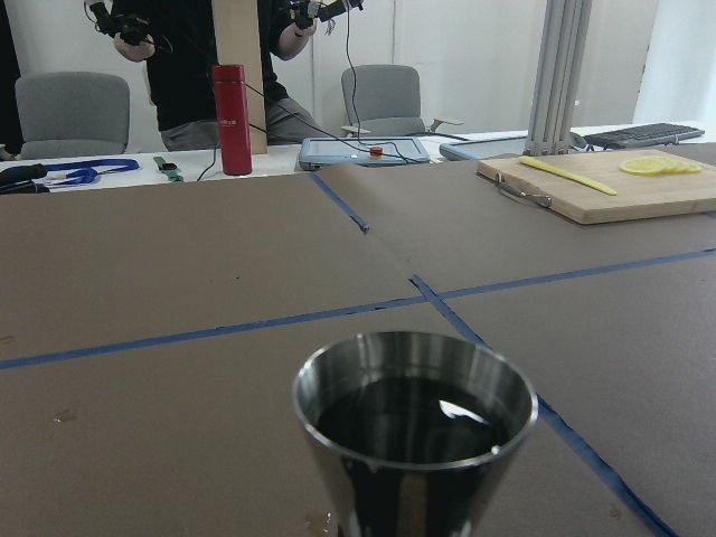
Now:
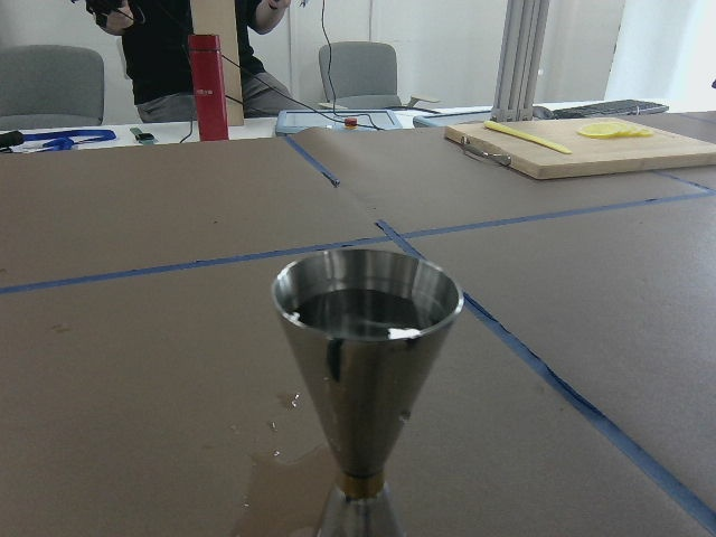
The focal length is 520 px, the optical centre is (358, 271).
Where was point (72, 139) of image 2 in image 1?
[95, 169]
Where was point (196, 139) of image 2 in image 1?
[219, 170]
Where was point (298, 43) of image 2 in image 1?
[321, 66]
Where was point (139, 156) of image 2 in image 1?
[159, 196]
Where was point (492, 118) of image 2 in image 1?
[526, 150]
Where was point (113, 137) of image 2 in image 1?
[136, 166]
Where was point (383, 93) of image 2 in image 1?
[406, 115]
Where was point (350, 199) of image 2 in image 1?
[381, 249]
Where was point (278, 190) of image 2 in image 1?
[303, 238]
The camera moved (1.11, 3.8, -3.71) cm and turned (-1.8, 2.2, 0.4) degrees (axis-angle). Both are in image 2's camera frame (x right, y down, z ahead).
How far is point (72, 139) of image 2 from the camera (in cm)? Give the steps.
In image 1: (95, 169)
Lens distortion: small
With the camera's turn undone = (95, 169) rotated by (1.8, -2.2, -0.4) degrees = (67, 152)
Shift in y = 152 − 139 = 13 px
Pixels from centre = 152 − 271 = -119 px
Depth = (focal length × move down − pixels from centre × move ahead) / shift = (520 × 3.8 − (-119) × (-3.71)) / 13 = (1976 − 441.49) / 13 = 1534.51 / 13 = 118.0 cm
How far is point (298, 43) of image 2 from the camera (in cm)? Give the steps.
In image 1: (321, 66)
Lens distortion: small
With the camera's turn undone = (321, 66) rotated by (1.8, -2.2, -0.4) degrees = (299, 46)
Shift in y = 46 − 43 = 3 px, too small to triangulate
Estimated depth ≈ 253.5 cm
